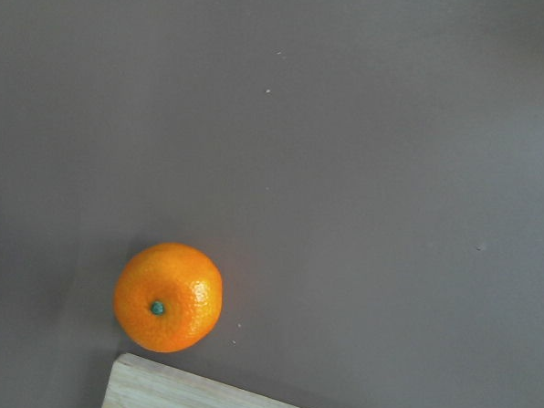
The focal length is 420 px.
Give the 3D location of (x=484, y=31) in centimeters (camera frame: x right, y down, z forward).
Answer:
(15.1, -12.3, 30.1)

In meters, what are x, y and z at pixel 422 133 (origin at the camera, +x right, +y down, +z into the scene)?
(0.108, -0.051, 0.306)

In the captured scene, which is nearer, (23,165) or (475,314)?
(475,314)

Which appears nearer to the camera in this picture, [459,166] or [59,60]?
[459,166]

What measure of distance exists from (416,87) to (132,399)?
305 millimetres

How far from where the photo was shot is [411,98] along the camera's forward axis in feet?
1.003

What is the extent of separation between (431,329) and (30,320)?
1.005 feet

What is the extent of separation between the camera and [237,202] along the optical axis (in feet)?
1.042

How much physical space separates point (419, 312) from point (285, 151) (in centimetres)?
15.3

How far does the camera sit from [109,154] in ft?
1.064

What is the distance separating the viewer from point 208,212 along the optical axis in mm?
319

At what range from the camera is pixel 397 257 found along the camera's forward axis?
0.309 m

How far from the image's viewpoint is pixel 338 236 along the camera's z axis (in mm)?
312

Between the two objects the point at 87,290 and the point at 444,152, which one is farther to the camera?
the point at 87,290

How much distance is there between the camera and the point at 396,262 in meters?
0.309

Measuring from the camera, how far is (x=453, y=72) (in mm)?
303

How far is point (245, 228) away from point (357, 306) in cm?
10.0

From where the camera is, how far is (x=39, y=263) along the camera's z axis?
1.080 ft

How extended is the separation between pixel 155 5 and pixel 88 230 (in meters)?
0.181

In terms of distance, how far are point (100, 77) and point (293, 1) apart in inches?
6.20

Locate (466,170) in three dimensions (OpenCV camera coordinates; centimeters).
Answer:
(13.9, -2.4, 30.4)
